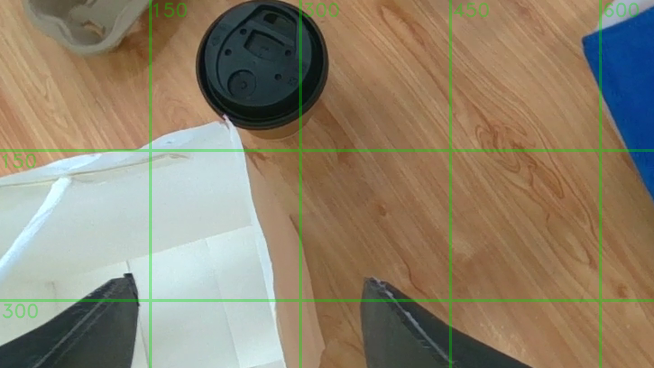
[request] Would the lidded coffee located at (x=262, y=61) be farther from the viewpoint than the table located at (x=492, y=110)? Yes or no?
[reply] No
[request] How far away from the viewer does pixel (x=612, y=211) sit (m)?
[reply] About 0.464 m
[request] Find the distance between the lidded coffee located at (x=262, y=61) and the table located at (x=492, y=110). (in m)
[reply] About 0.197 m
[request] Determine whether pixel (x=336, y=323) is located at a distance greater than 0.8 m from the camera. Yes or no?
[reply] No
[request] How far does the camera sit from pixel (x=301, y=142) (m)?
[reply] About 0.480 m
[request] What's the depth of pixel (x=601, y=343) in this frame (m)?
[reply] About 0.447 m
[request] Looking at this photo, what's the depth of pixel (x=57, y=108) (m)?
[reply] About 0.491 m
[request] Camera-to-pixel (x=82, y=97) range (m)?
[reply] About 0.492 m
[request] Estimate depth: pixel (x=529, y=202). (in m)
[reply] About 0.467 m
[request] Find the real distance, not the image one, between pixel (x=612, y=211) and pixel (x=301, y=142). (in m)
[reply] About 0.240 m
